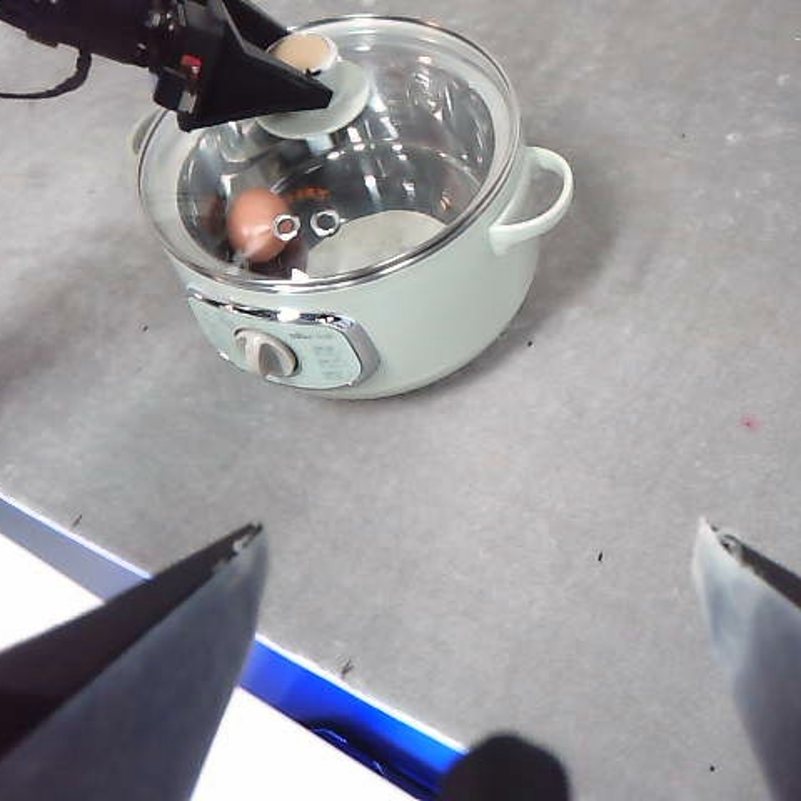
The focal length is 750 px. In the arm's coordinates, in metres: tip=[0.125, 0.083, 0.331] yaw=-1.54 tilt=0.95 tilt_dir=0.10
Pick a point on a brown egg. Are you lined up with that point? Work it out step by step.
Brown egg: pixel (254, 209)
Going straight down, the gripper lands at: (550, 794)
Offset right in the picture ~ -0.182 m
Offset up in the picture ~ 0.337 m
Picture right, in the arm's axes = (cos(yaw), sin(yaw)) = (cos(-1.54), sin(-1.54)) = (0.031, -1.000)
Picture up, in the arm's axes = (-sin(yaw), cos(yaw)) = (1.000, 0.031)
Move = offset right * picture right + offset up * picture up = -0.182 * (0.031, -1.000) + 0.337 * (1.000, 0.031) = (0.331, 0.192) m
New position = tip + move = (0.125, 0.083) + (0.331, 0.192) = (0.456, 0.275) m
Distance to move = sqrt(0.331**2 + 0.192**2) = 0.383 m
Lined up (within 0.02 m)? 0.383 >= 0.02, so no
